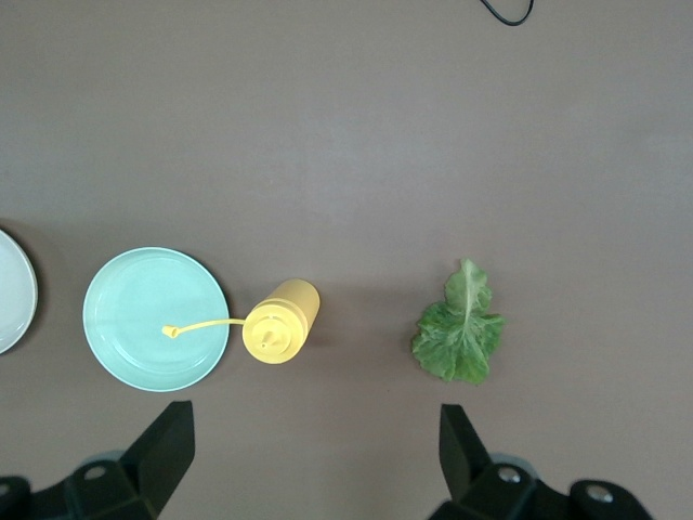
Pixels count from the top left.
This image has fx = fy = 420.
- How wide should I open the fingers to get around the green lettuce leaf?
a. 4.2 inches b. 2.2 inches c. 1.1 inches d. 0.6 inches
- a.
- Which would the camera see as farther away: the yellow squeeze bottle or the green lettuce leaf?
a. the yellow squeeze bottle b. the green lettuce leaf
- b.
